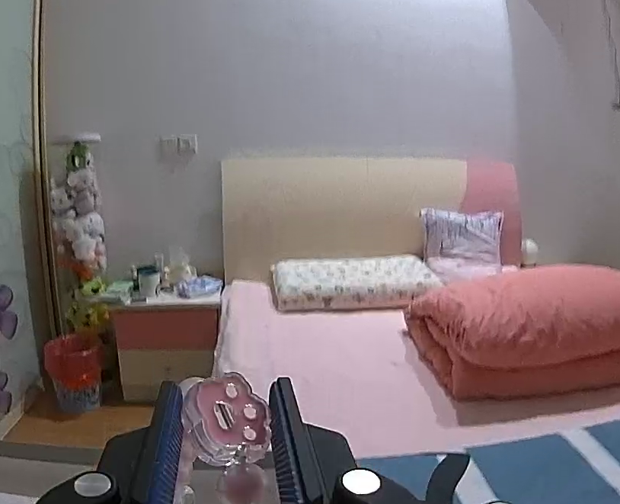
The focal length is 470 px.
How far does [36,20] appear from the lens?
1.817 m

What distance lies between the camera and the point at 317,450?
3.54 inches

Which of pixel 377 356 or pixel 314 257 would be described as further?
pixel 314 257

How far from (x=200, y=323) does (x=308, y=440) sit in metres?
1.799

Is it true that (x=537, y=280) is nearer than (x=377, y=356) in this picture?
Yes

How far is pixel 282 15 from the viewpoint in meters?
2.046

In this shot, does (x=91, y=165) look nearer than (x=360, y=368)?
No

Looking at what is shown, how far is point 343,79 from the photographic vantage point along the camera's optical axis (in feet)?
6.956

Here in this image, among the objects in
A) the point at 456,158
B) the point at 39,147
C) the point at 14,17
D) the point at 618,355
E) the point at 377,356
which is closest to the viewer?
the point at 618,355

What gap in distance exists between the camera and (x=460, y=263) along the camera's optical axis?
202.1cm

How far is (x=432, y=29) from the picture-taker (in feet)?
7.024

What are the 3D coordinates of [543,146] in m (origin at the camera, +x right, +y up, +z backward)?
(1.283, 0.568, -2.286)

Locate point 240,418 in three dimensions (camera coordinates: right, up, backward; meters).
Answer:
(-0.017, -0.042, -0.113)

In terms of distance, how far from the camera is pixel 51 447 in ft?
0.918

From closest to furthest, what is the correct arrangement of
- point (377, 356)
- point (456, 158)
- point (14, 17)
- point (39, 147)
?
1. point (377, 356)
2. point (14, 17)
3. point (39, 147)
4. point (456, 158)

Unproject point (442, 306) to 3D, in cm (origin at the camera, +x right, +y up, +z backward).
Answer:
(35.7, -14.1, -122.3)

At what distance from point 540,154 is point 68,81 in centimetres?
242.9

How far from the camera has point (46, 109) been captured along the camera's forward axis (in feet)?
6.397

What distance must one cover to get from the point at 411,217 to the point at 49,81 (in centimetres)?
186.0

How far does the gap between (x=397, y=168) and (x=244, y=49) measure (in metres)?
0.900

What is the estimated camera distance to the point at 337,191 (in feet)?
6.943

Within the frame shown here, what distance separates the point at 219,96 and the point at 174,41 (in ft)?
1.167

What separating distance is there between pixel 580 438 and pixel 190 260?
1.940 metres
